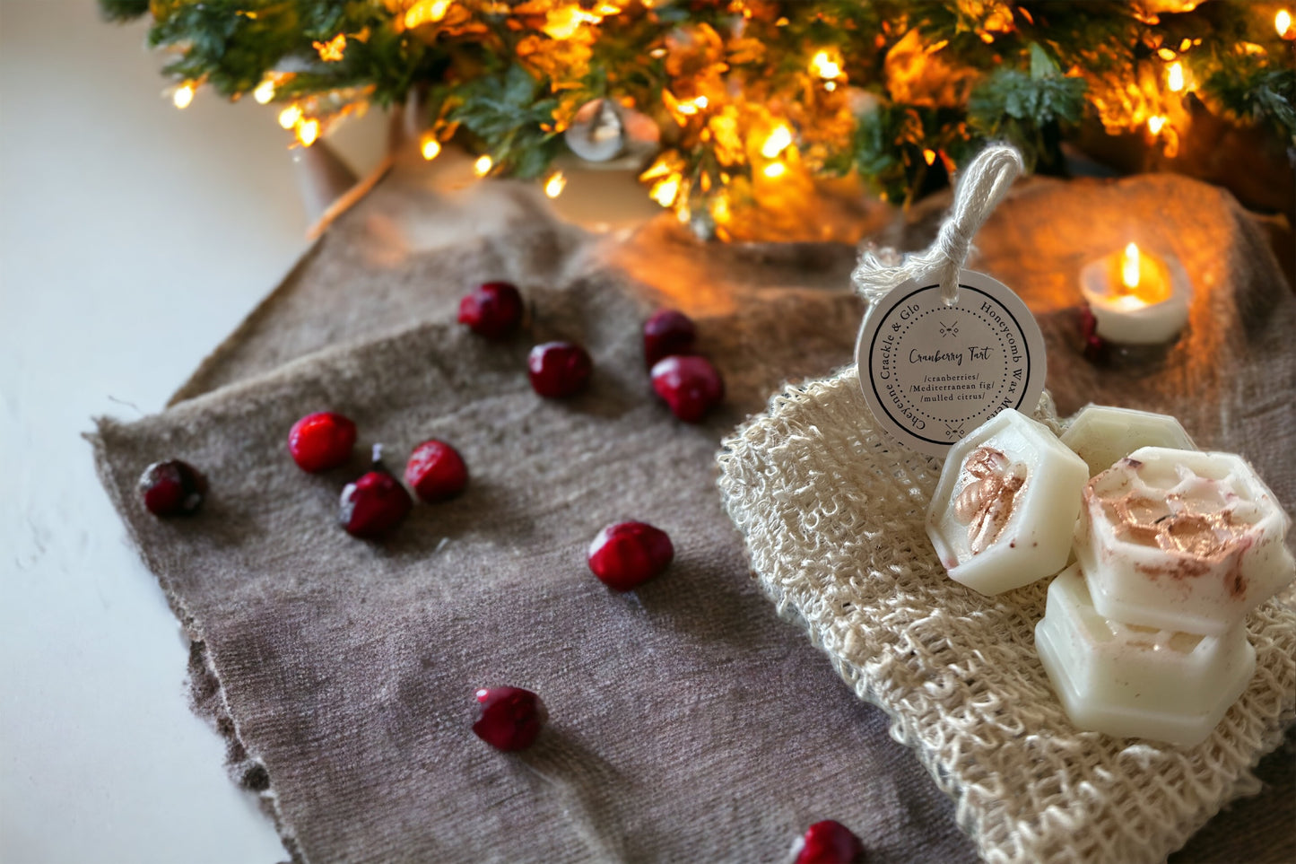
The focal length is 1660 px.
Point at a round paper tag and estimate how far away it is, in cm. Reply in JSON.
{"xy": [948, 360], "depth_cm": 36.4}
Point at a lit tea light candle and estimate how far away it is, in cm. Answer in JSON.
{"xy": [1136, 296], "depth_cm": 47.0}
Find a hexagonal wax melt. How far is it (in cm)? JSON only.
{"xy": [1136, 668], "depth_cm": 31.7}
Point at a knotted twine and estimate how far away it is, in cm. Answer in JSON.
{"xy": [952, 232], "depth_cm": 35.2}
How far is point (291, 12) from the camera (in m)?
0.467
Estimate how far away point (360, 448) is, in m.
0.446
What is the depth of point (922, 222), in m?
0.515
